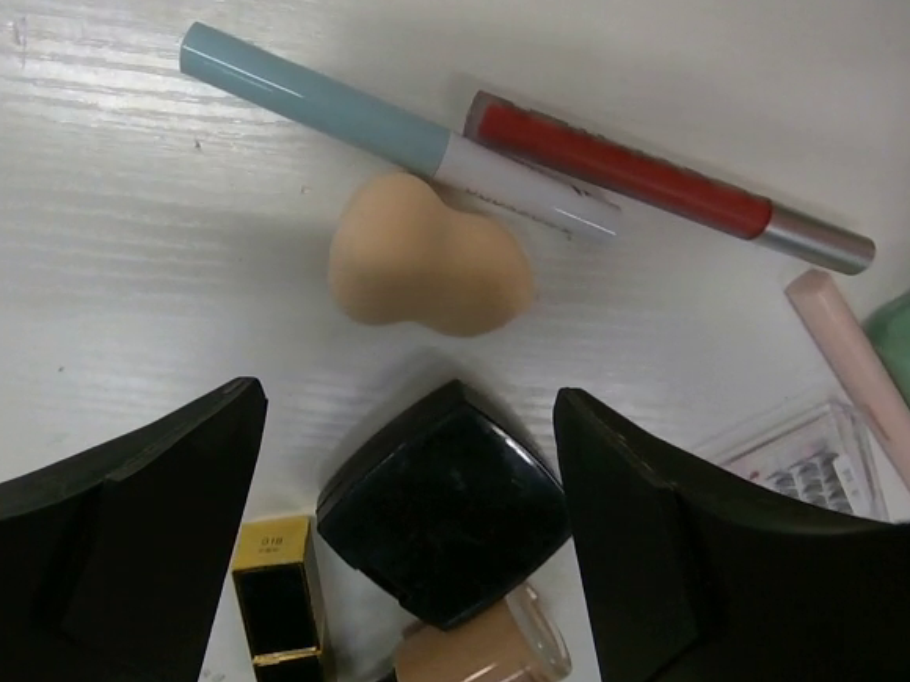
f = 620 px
1. To keep a tool well away from the beige bottle near 485,659, on which side of the gold-black lipstick should it wait, left or right in the image? Format: JSON
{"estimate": "left"}
2. If the gold-black lipstick must end up exactly halfway across the photo, which way does it travel, left or right? Format: JSON
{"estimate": "right"}
